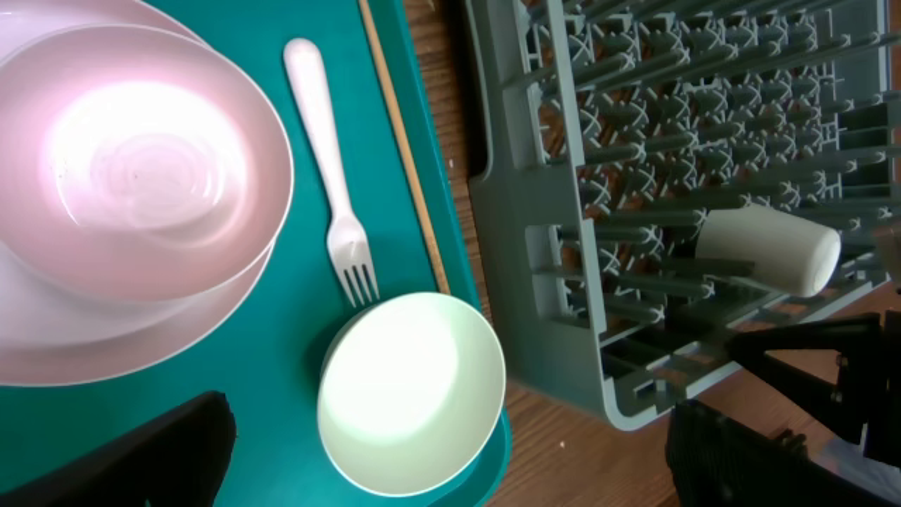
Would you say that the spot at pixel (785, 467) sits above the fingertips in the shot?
No.
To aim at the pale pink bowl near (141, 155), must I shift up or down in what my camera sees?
Up.
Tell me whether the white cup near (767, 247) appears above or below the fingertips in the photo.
Above.
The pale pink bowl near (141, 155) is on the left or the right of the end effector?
Left.
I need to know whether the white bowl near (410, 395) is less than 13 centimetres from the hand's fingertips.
No.
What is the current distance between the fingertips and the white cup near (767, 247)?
36.6 centimetres.
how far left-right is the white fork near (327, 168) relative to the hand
7.4 centimetres to the left.
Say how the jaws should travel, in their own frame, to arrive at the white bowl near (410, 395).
2.8 centimetres to the left, 15.0 centimetres down, 16.6 centimetres forward.
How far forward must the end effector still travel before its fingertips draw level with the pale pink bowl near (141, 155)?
16.2 centimetres.
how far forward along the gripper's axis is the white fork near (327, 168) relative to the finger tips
19.5 centimetres.
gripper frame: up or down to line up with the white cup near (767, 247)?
Down.
